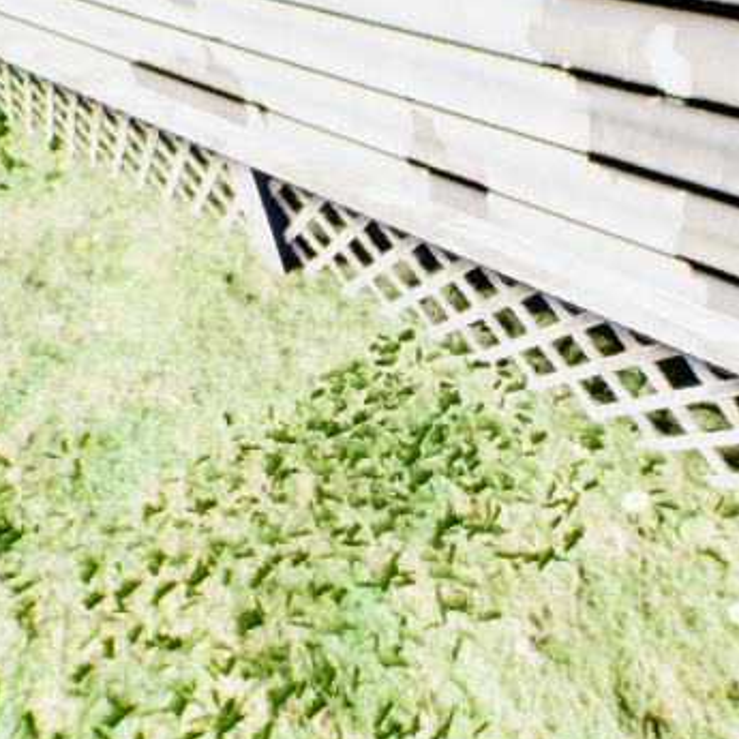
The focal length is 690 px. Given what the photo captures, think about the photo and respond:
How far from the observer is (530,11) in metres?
1.88

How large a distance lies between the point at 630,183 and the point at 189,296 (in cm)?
269

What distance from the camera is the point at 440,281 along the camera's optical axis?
3119mm

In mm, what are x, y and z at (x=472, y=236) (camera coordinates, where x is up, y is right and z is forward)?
(481, 386, 2489)

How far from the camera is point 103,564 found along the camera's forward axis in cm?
290

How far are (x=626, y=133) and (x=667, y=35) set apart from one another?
0.29 m

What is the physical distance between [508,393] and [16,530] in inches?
87.6

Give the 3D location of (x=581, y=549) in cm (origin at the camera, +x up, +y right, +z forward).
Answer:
(-70, 83, 257)

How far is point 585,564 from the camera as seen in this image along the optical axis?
2523 mm

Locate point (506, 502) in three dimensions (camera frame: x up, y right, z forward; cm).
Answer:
(-55, 57, 274)

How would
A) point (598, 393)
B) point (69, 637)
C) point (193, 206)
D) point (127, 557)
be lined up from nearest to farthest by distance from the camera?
point (69, 637)
point (127, 557)
point (598, 393)
point (193, 206)

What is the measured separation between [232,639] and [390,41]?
2181mm

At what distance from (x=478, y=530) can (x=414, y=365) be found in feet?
3.26

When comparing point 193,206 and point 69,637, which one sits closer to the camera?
point 69,637

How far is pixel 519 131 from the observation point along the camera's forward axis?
2.16 metres

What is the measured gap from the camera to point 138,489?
10.3ft

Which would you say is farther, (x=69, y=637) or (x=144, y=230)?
(x=144, y=230)

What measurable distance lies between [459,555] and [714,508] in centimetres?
102

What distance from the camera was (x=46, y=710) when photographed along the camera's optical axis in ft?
8.36

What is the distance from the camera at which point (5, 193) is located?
518cm

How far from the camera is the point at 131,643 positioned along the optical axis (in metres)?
2.62

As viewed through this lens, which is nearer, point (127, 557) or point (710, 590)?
point (710, 590)

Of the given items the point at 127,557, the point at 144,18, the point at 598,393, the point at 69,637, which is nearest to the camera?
the point at 69,637
